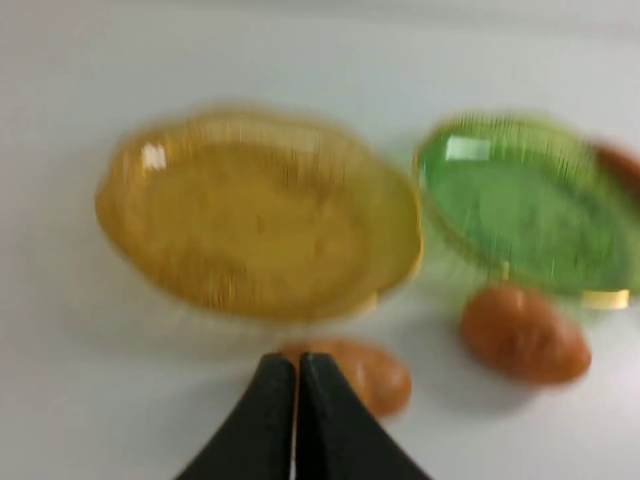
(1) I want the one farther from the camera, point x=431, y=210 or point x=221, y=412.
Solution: Point x=431, y=210.
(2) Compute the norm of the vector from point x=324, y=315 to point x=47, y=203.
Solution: Around 196 millimeters.
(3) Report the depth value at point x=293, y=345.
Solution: Around 346 millimeters.
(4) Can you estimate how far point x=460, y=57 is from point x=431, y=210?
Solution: Around 206 millimeters.
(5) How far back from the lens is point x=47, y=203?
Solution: Around 385 millimeters.
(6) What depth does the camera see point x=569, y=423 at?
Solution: Around 384 millimeters.
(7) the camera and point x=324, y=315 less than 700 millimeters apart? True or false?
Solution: True.
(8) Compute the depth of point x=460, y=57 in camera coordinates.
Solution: Around 570 millimeters.
